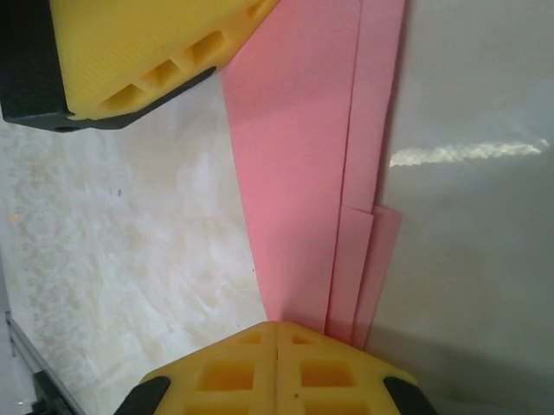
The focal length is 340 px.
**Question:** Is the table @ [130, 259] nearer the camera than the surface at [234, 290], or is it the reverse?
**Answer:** the surface at [234, 290]

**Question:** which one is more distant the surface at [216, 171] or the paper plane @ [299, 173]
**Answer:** the surface at [216, 171]

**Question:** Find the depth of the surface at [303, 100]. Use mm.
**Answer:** 77 mm

